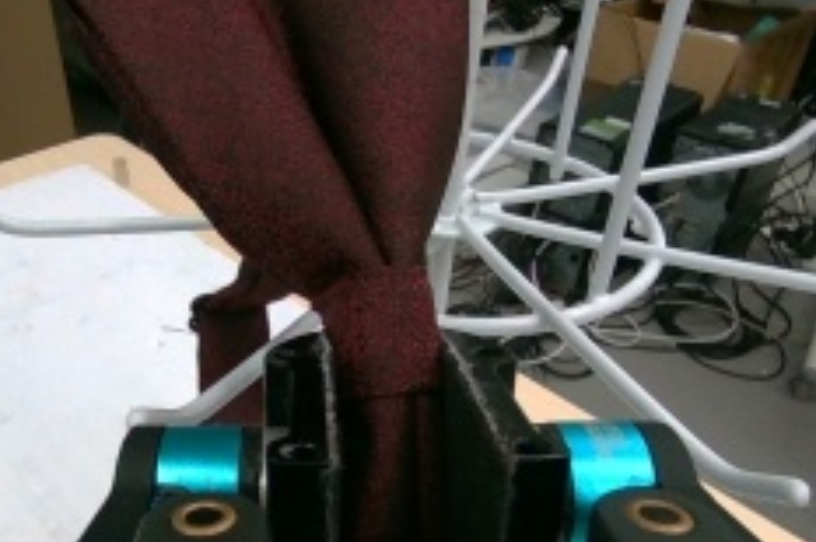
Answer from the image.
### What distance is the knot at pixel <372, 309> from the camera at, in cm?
9.9

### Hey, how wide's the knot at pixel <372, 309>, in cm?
1.4

